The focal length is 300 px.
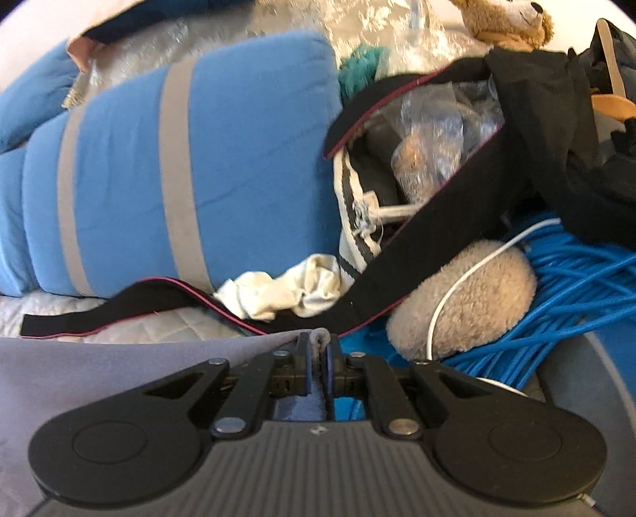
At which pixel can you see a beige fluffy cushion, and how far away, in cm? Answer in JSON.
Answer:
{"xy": [472, 294], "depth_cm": 17.7}

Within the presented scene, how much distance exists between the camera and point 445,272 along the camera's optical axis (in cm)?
20.7

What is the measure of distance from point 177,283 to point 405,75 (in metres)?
0.328

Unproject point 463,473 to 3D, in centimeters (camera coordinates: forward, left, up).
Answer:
(3.9, -2.7, -3.7)

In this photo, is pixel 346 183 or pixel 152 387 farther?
pixel 346 183

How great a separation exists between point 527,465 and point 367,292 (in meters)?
0.219

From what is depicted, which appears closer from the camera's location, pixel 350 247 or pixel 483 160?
pixel 483 160

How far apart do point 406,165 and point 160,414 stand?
0.282 m

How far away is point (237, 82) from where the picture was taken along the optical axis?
290 mm

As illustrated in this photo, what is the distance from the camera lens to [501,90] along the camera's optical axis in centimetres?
18.4

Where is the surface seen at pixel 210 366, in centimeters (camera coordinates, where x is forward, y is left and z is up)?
(8.4, 3.2, -3.0)

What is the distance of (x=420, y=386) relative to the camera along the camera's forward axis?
7.7 cm

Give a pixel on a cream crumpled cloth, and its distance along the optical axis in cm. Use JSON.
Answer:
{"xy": [286, 292], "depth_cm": 30.7}

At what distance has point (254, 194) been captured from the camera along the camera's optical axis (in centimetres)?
31.6

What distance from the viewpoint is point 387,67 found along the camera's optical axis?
0.260 m

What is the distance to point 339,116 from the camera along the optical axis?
0.279 m

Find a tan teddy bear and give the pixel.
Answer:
(505, 20)

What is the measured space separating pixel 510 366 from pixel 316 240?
0.236 metres

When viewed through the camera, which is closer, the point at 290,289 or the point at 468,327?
the point at 468,327

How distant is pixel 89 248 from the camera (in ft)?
1.125
